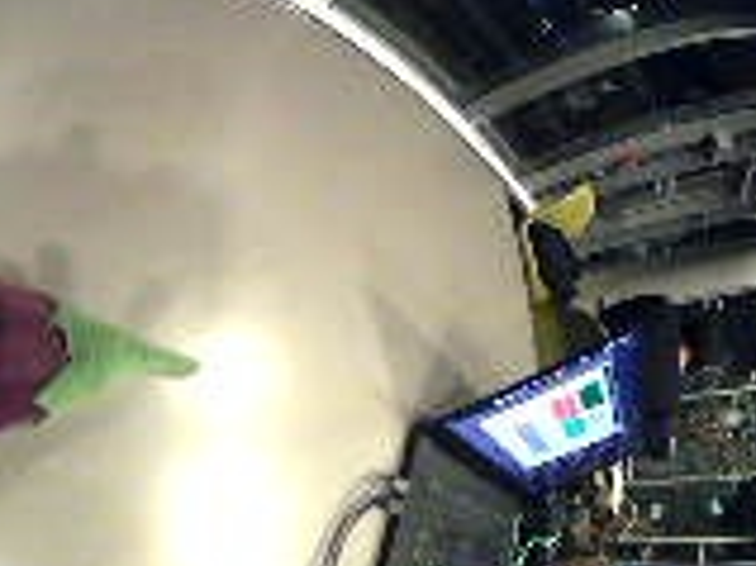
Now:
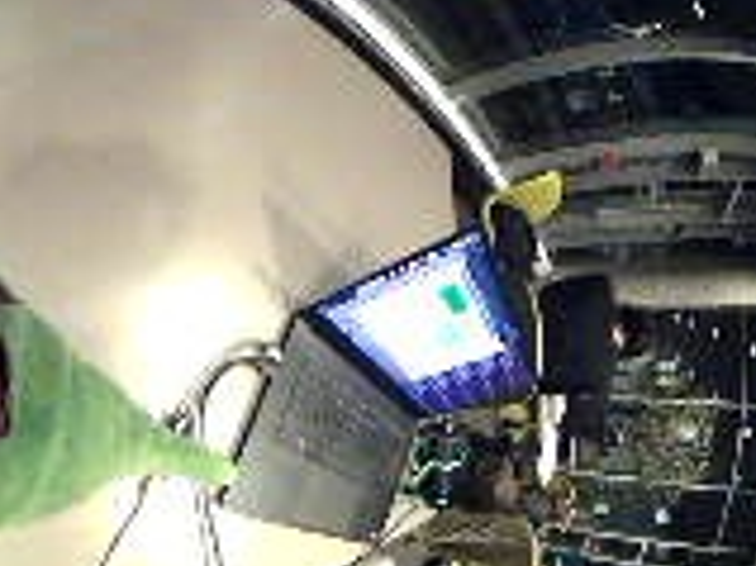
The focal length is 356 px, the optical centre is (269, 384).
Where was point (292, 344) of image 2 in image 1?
[416, 470]
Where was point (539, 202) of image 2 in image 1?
[574, 218]
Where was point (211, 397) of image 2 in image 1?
[340, 560]
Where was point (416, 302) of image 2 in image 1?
[552, 406]
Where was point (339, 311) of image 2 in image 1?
[467, 425]
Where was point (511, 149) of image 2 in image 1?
[528, 164]
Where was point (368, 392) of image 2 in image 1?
[482, 491]
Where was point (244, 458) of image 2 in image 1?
out of view
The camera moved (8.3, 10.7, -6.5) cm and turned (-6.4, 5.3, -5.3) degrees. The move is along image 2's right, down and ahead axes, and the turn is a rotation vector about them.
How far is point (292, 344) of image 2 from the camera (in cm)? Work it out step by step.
In image 1: (416, 470)
Lens distortion: too large to triangulate
Estimated depth ~ 42.6 cm
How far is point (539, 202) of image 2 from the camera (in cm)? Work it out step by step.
In image 1: (574, 218)
Lens distortion: too large to triangulate
Estimated depth ~ 153.3 cm
